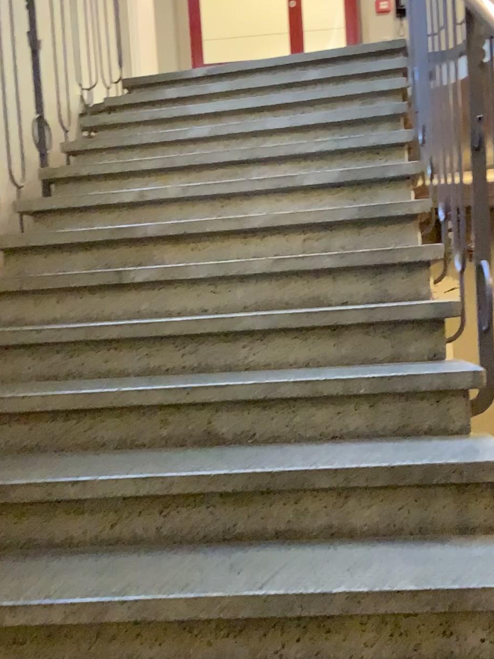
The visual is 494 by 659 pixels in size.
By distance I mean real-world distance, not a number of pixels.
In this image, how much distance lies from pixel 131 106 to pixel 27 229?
1419 millimetres

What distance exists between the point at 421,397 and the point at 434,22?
122 cm

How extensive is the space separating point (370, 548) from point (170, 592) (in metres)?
0.44

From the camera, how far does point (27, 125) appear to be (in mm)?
3626

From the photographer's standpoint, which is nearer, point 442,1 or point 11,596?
point 11,596

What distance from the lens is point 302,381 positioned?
2.18 metres

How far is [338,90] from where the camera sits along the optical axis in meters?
4.19

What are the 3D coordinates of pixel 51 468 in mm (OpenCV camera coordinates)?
(-480, 341, 2061)

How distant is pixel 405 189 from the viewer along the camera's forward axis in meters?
3.11

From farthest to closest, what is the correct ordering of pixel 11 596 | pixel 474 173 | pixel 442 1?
pixel 442 1, pixel 474 173, pixel 11 596

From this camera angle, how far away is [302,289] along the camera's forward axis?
104 inches

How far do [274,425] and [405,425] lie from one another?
0.33 metres

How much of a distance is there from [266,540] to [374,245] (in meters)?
1.24

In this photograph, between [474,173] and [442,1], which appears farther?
[442,1]

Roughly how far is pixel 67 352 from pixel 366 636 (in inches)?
54.0

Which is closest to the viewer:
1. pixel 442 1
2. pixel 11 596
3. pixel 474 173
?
pixel 11 596

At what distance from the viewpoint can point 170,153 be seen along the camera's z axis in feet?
12.5

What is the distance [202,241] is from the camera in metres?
2.97

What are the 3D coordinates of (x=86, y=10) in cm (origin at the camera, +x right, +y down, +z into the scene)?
(-87, -173, 466)

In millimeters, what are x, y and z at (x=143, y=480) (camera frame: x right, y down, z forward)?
(-237, 345, 1919)

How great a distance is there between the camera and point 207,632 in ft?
5.15

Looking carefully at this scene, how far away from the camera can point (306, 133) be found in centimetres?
372
